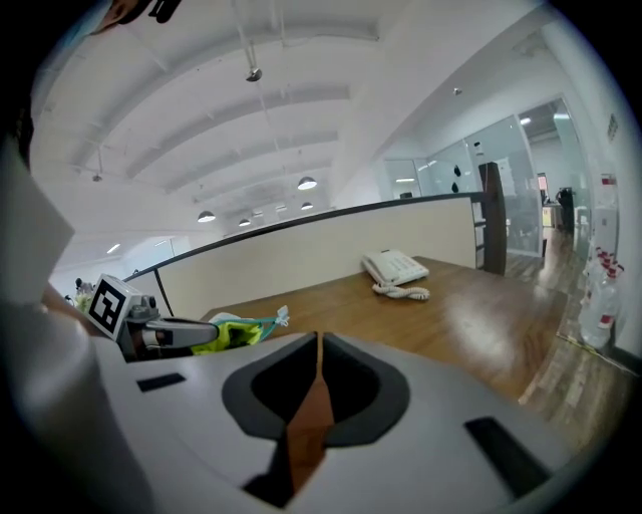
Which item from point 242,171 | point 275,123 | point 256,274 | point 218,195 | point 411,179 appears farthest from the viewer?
point 218,195

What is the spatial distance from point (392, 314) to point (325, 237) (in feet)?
1.286

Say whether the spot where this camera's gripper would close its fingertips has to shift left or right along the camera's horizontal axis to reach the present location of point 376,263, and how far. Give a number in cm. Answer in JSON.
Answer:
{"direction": "right", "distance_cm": 18.1}

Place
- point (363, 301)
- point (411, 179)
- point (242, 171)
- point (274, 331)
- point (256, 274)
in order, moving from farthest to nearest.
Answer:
1. point (242, 171)
2. point (411, 179)
3. point (256, 274)
4. point (363, 301)
5. point (274, 331)

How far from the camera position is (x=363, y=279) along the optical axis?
0.558m

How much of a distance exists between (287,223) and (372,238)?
14.35 inches

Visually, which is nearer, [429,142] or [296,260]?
[296,260]

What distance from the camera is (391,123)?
70.77 inches

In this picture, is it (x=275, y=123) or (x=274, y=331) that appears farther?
(x=275, y=123)

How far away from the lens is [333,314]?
0.373 meters

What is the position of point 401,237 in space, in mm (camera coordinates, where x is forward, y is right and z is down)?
(646, 360, -93)

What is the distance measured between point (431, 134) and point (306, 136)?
3163 mm

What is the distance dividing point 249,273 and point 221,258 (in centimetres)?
13.9

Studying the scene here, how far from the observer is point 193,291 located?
1.852 feet

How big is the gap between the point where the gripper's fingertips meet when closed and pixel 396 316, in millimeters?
265

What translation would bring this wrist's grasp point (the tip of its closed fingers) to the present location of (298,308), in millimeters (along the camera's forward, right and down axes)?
(342, -69, 104)

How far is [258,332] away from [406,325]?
0.276 m

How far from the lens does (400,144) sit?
10.120 ft

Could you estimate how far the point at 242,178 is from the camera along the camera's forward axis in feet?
13.060

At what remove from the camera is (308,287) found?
61.0 cm

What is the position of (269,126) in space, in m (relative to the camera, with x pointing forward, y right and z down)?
(2.700, -1.228, -2.979)

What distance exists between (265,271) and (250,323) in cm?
39.0

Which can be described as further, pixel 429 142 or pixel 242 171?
pixel 242 171

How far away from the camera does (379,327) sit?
0.282m

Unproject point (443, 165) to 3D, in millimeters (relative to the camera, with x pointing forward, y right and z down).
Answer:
(2760, 2940, -2260)

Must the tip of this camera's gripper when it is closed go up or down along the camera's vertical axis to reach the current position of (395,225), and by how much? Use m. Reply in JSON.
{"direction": "up", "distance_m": 0.199}

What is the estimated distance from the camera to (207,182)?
353.2cm
